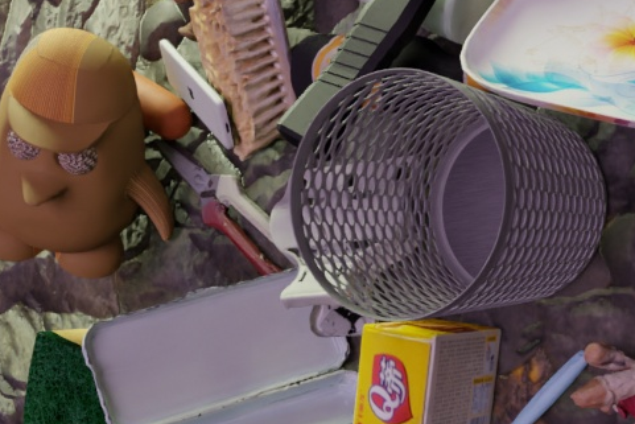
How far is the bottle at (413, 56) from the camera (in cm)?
92.2
